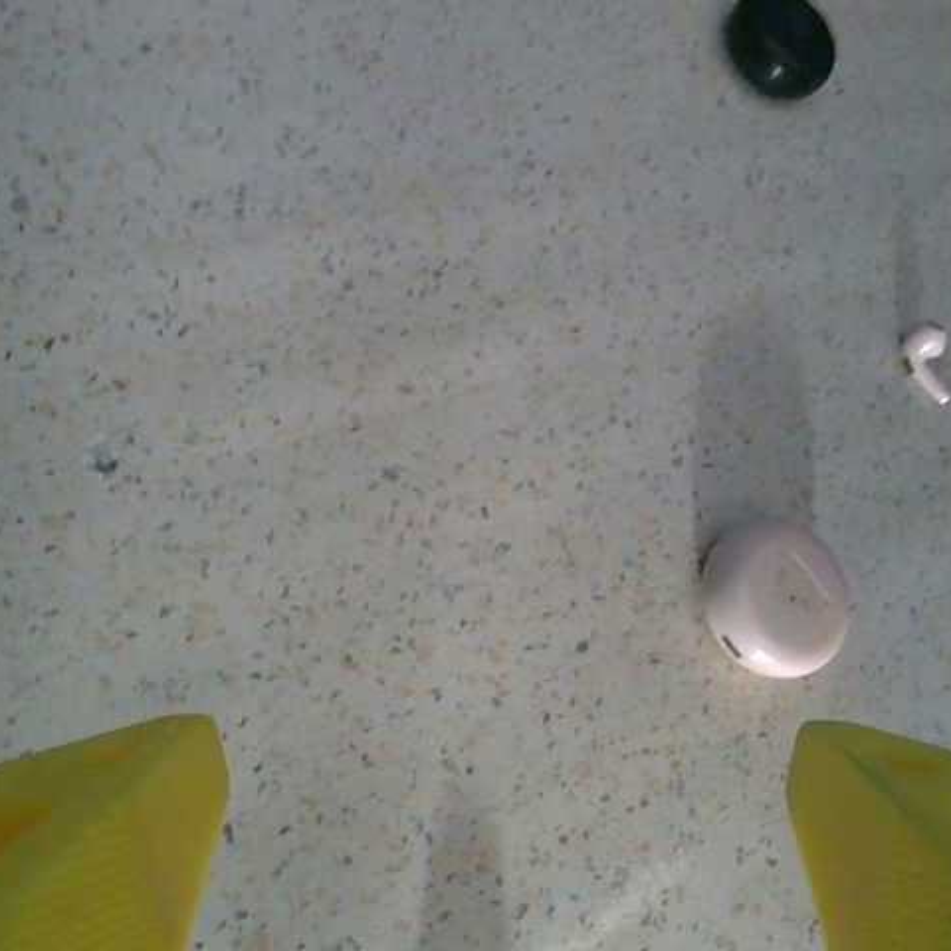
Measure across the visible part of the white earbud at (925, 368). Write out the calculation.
Real size ≈ 2.7 cm
Edges: (923, 326), (927, 393)
Size in pixels = √((927 − 923)² + (393 − 326)²) = 67 px
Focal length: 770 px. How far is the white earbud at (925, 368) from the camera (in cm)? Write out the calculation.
Distance from the camera = focal length × real size ÷ size in pixels = 770 × 2.7 ÷ 67 = 31.0 cm
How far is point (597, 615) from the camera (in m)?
0.23
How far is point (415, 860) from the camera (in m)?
0.19
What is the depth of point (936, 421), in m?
0.31
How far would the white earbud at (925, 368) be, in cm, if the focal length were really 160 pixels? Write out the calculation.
Distance from the camera = focal length × real size ÷ size in pixels = 160 × 2.7 ÷ 67 = 6.4 cm
